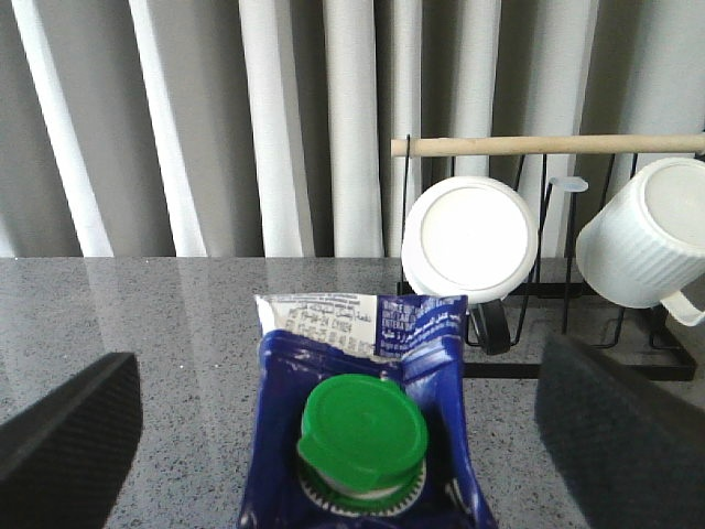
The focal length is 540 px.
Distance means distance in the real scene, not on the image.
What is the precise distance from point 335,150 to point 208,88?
0.143m

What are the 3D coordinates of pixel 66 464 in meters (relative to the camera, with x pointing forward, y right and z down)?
(0.087, -0.045, 0.035)

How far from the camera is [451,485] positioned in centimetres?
12.4

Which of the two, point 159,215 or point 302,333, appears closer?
point 302,333

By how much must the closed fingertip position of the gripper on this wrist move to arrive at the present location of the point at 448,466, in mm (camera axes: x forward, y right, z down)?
(10, 23, 19)

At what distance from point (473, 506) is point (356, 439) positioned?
0.093 ft

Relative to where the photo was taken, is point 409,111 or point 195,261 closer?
point 409,111

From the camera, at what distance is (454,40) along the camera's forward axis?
0.516m

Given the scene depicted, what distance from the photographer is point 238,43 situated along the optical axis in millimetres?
561

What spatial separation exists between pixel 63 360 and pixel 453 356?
426 millimetres

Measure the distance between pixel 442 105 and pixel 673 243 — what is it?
0.909 ft

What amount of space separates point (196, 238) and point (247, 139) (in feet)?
0.408

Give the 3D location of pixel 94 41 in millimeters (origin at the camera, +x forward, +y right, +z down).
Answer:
(551, -260, -202)

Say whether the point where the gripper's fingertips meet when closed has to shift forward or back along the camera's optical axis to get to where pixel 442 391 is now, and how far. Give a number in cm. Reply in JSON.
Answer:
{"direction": "forward", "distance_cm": 2.3}

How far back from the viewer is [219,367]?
1.474 feet

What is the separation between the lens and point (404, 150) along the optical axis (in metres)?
0.409

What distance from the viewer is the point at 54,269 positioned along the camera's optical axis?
61.4cm

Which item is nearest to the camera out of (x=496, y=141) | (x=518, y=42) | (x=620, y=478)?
(x=620, y=478)

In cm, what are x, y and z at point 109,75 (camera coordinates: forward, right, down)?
(57.0, -25.3, -17.3)

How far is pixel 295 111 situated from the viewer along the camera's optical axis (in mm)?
545

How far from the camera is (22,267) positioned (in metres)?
0.622

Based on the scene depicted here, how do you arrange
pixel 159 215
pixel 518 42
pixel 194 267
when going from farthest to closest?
1. pixel 159 215
2. pixel 194 267
3. pixel 518 42

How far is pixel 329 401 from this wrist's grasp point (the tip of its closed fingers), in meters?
0.017

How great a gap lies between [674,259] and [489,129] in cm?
23.7

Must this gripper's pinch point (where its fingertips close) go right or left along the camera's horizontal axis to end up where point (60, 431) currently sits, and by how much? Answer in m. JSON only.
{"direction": "left", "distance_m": 0.045}

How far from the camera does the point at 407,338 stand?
0.162 metres
